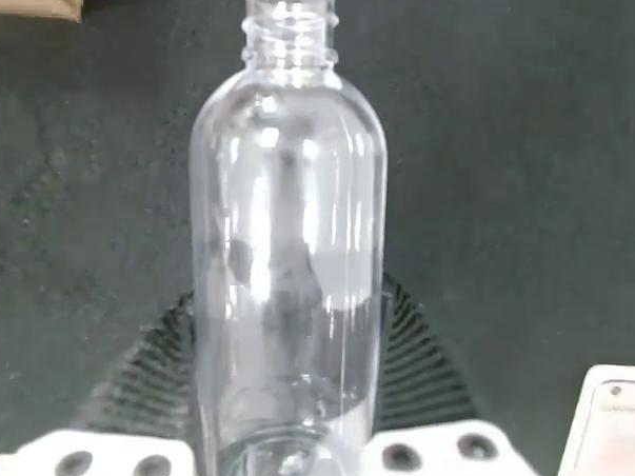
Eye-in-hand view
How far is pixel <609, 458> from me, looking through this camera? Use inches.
9.7 inches

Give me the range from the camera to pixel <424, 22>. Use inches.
7.9 inches

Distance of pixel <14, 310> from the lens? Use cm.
19.5 centimeters

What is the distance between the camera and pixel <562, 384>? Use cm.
23.6 centimeters

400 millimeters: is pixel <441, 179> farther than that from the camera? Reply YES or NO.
NO

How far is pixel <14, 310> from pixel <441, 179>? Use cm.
18.7 centimeters

